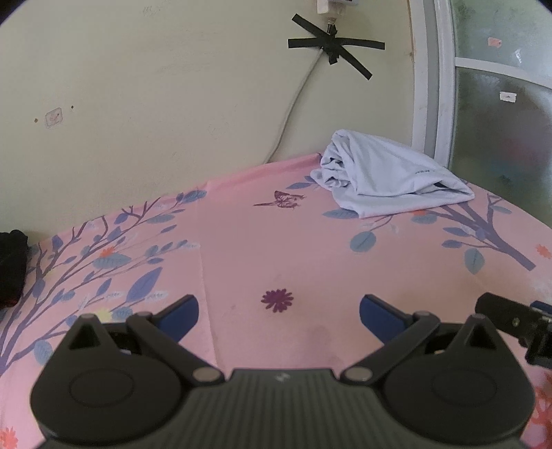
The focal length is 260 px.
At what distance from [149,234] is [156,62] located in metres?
0.28

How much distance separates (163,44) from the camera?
0.29 meters

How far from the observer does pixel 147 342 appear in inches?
2.77

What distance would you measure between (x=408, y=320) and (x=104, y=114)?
470 millimetres

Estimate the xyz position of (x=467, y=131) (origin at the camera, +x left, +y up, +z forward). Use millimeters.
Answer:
(-438, 247, 447)

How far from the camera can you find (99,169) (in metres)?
0.35

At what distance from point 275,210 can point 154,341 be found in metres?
0.30

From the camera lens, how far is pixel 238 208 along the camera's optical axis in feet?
1.25

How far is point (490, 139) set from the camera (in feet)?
1.31

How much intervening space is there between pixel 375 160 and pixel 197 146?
0.990 feet

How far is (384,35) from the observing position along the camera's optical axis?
42.3 cm

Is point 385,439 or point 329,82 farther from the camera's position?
point 329,82

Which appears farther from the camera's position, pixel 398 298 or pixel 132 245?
pixel 132 245

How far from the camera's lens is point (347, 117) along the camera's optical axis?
499 millimetres

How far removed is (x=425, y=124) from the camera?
0.54m

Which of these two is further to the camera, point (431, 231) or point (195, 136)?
point (195, 136)

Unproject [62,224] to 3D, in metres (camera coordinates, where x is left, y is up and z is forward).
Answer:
(0.418, 0.022, 0.356)
